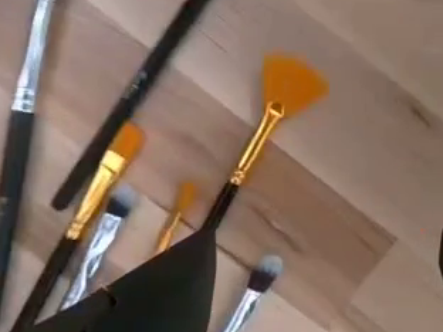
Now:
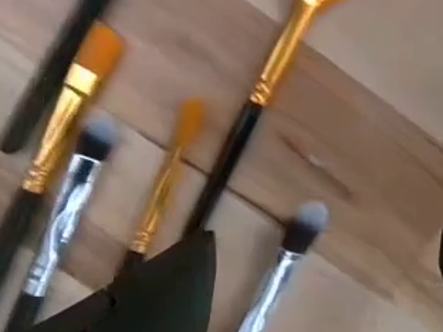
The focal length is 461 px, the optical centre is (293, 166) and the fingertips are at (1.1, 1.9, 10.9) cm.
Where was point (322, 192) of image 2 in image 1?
[279, 248]
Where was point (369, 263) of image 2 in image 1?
[313, 301]
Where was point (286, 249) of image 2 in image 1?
[251, 288]
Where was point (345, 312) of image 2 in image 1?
out of view
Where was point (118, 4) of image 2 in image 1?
[142, 110]
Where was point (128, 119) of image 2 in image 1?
[144, 190]
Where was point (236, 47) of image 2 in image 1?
[222, 143]
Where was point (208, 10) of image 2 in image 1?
[205, 117]
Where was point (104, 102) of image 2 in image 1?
[128, 178]
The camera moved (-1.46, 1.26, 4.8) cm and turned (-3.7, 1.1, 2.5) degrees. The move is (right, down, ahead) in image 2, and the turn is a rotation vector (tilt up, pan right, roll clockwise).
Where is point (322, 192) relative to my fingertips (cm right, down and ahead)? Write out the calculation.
Same point in image 1: (279, 248)
Lens distortion: small
Corrected for the turn = (279, 248) rotated by (3.7, -1.1, -2.5) degrees = (273, 218)
Parallax in x = 273 - 322 = -49 px
Pixels from centre = 273 - 293 = -20 px
Depth = (focal length * move right - pixels from centre * move ahead) / parallax = (461 * (-1.46) - (-20) * 4.8) / (-49) = (-673.06 - (-96)) / (-49) = -577.06 / (-49) = 11.8 cm
Right of the camera = (x - centre x) * depth / focal length = (322 - 293) * 11.8 / 461 = 0.7 cm
Down from the camera = (y - centre y) * depth / focal length = (192 - 166) * 11.8 / 461 = 0.7 cm
From the fingertips = (right, down, depth) - fingertips = (0.7, 0.7, 11.8) - (1.1, 1.9, 10.9) = (-0.4, -1.2, 0.9) cm
Would the fingertips close on that exact spot? maybe
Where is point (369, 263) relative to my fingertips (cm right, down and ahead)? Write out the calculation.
Same point in image 1: (313, 301)
Lens distortion: small
Corrected for the turn = (313, 301) rotated by (3.7, -1.1, -2.5) degrees = (309, 268)
Parallax in x = 309 - 369 = -60 px
Pixels from centre = 309 - 293 = 16 px
Depth = (focal length * move right - pixels from centre * move ahead) / parallax = (461 * (-1.46) - 16 * 4.8) / (-60) = (-673.06 - 76.8) / (-60) = -749.86 / (-60) = 12.5 cm
Right of the camera = (x - centre x) * depth / focal length = (369 - 293) * 12.5 / 461 = 2.1 cm
Down from the camera = (y - centre y) * depth / focal length = (263 - 166) * 12.5 / 461 = 2.6 cm
From the fingertips = (right, down, depth) - fingertips = (2.1, 2.6, 12.5) - (1.1, 1.9, 10.9) = (1.0, 0.7, 1.6) cm
Would the fingertips close on that exact spot? maybe
